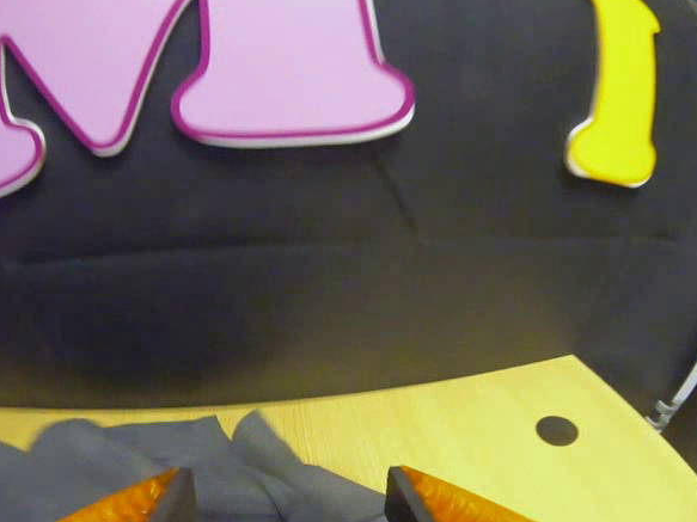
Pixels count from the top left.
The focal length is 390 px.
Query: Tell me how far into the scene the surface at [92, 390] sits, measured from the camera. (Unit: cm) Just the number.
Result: 33.0
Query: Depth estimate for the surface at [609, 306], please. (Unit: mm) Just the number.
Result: 444
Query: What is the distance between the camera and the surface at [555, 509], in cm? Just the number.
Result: 24.7
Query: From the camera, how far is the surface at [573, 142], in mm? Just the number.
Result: 286
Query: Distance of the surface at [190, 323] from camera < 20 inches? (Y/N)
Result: Y.
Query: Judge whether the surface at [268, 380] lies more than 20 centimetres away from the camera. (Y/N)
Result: Y.
